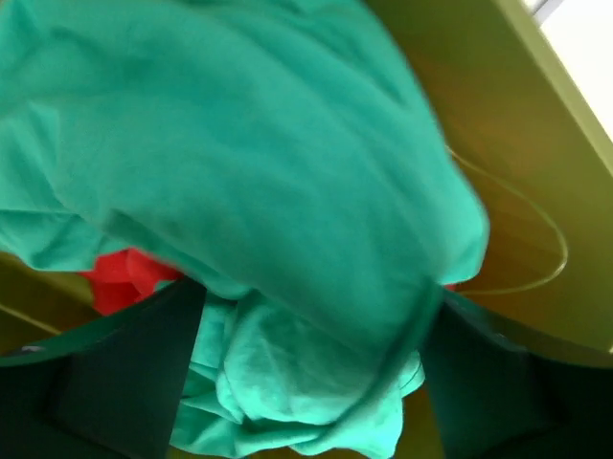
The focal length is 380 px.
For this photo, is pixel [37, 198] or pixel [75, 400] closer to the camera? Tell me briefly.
Should be pixel [75, 400].

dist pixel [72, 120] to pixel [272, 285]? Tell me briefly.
About 7.6 centimeters apart.

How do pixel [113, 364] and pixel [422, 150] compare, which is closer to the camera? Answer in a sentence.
That's pixel [113, 364].

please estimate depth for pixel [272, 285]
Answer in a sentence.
The depth is 11.2 centimeters.

